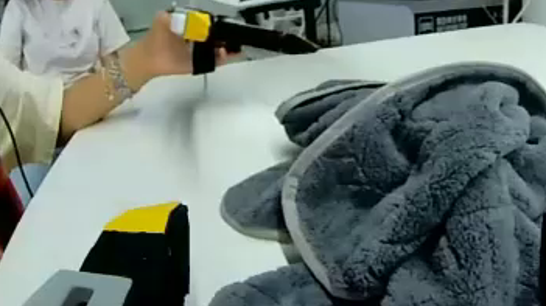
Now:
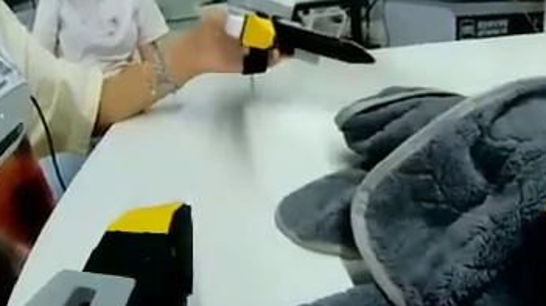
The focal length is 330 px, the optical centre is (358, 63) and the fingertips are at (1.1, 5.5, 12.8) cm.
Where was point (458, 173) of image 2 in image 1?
[378, 155]
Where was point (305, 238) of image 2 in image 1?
[245, 225]
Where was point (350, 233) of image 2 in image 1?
[282, 217]
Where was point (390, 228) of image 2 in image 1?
[318, 210]
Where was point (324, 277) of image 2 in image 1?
[262, 260]
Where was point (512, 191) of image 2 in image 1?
[427, 169]
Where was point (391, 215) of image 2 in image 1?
[318, 197]
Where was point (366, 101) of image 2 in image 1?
[303, 95]
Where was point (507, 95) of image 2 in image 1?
[432, 80]
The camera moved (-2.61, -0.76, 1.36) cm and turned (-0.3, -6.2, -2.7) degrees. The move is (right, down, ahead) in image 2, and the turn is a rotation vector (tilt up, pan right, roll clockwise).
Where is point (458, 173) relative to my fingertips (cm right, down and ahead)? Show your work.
Match in image 1: (378, 155)
Lens distortion: too large to triangulate
Depth: about 17.1 cm
Right of the camera: about 5.6 cm
Down from the camera: about 6.2 cm
From the fingertips = (right, down, depth) - fingertips = (5.6, 6.2, 17.1) - (1.1, 5.5, 12.8) = (4.5, 0.7, 4.3) cm
Is that point where the fingertips would close? no
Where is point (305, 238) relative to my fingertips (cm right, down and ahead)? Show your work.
Match in image 1: (245, 225)
Lens distortion: too large to triangulate
Depth: about 18.9 cm
Right of the camera: about -3.4 cm
Down from the camera: about 11.3 cm
From the fingertips = (right, down, depth) - fingertips = (-3.4, 11.3, 18.9) - (1.1, 5.5, 12.8) = (-4.5, 5.8, 6.1) cm
Is that point where the fingertips would close? no
